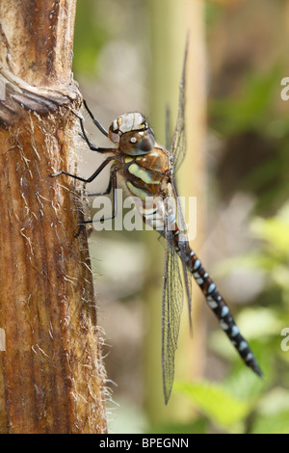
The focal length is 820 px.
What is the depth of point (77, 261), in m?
0.13
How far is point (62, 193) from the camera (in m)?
0.13
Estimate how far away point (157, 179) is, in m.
0.17
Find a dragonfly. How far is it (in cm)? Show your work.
Position in the image: (164, 218)
Edge pixels: (126, 114), (253, 371)
Span in the image = sqrt((253 - 126)^2 + (371 - 114)^2) = 287 px
Real span ≈ 6.0 cm
Distance from the camera = focal length * real span / span in the image = 820 * 6.0 / 287 = 17.1 cm
